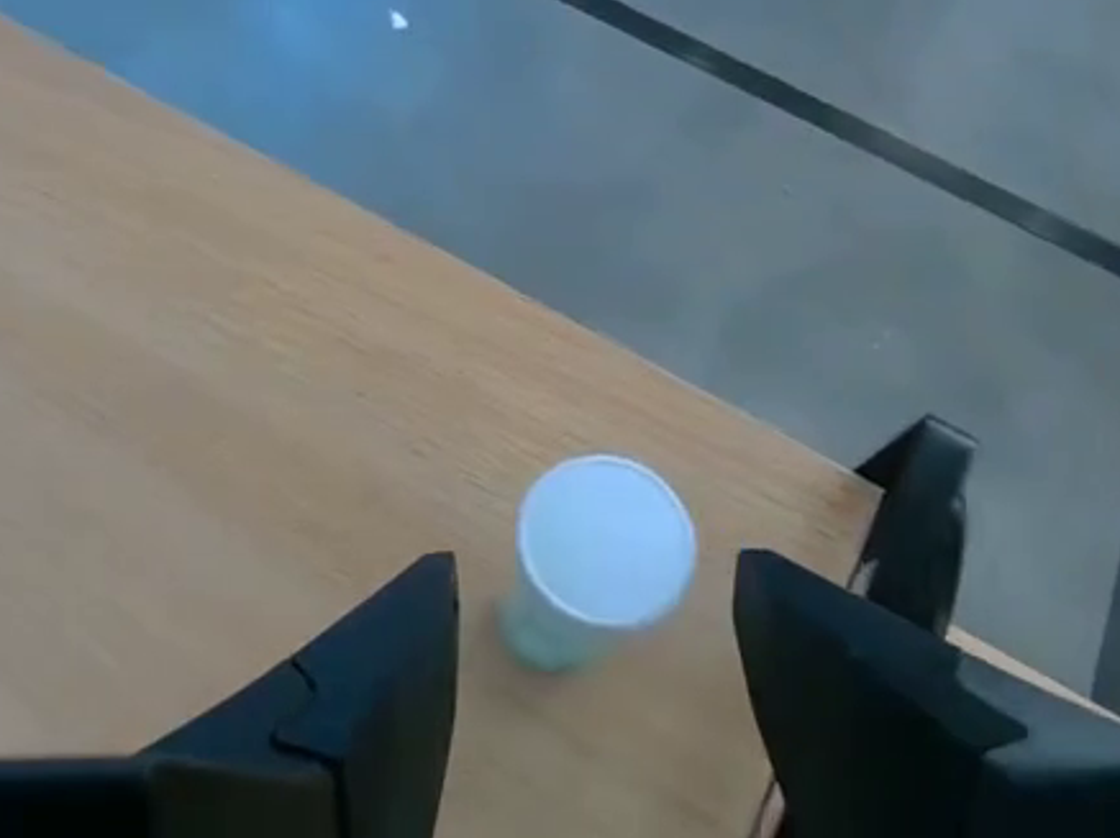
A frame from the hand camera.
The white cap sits 12.3 cm from the camera.
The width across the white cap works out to 2.6 cm.
